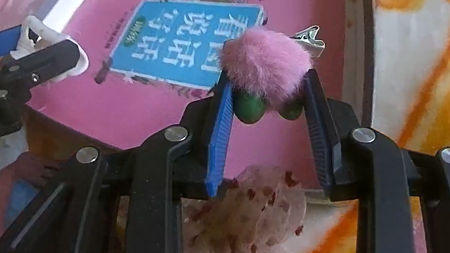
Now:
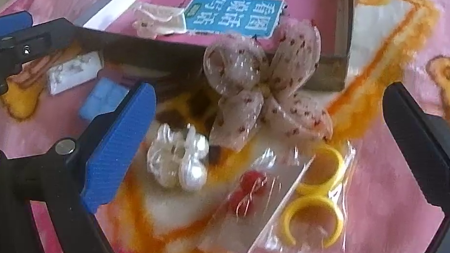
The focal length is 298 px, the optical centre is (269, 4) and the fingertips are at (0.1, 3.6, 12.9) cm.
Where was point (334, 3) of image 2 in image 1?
[339, 5]
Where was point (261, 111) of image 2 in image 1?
out of view
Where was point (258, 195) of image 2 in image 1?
out of view
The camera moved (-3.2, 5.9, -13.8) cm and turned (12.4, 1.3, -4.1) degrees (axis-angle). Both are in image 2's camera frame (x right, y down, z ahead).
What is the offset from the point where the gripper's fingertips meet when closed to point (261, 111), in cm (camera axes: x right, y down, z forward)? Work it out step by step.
Match in image 1: out of view, so can't triangulate
Depth by eye: about 20.8 cm
Right of the camera: about -0.6 cm
Down from the camera: about 7.9 cm
From the fingertips = (right, down, depth) - fingertips = (-0.6, 7.9, 20.8) - (0.1, 3.6, 12.9) = (-0.7, 4.3, 7.9) cm
Would closing now pinch that exact spot? no
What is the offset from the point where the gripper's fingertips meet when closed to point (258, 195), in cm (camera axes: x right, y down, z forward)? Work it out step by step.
Match in image 1: out of view, so can't triangulate
Depth by eye: about 15.0 cm
Right of the camera: about -0.7 cm
Down from the camera: about 11.4 cm
From the fingertips = (right, down, depth) - fingertips = (-0.7, 11.4, 15.0) - (0.1, 3.6, 12.9) = (-0.8, 7.8, 2.1) cm
Would closing now pinch that exact spot? no
